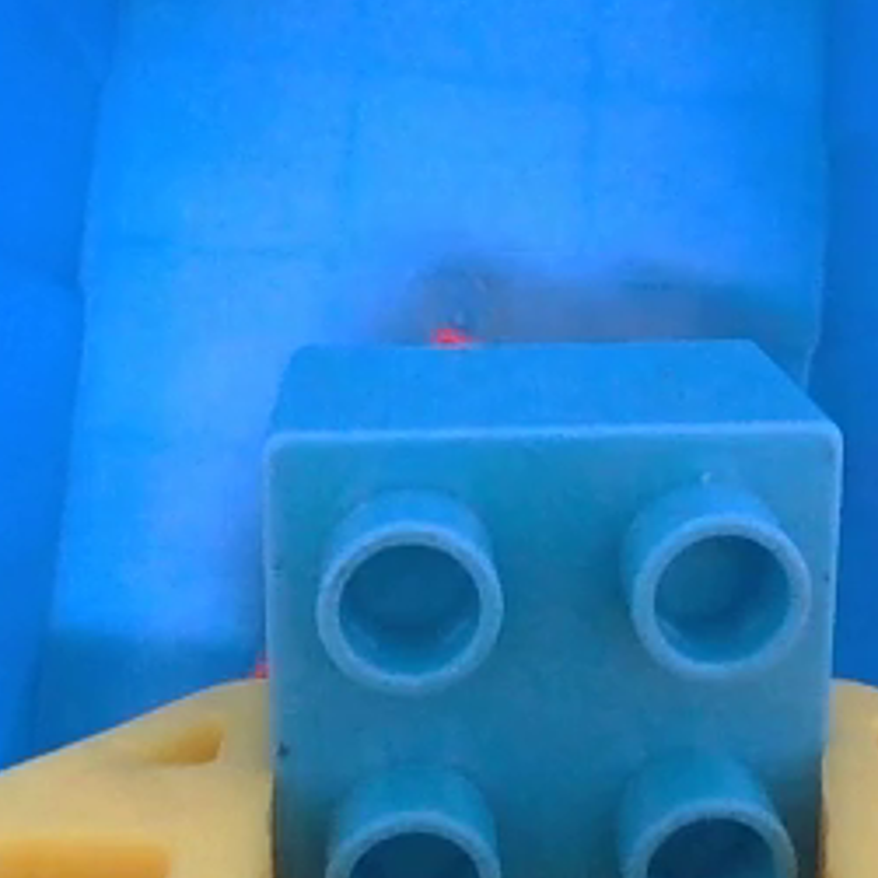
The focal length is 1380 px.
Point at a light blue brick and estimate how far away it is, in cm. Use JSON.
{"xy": [550, 557], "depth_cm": 7.0}
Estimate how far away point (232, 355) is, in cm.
23.2
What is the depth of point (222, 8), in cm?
24.0
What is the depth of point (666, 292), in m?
0.241
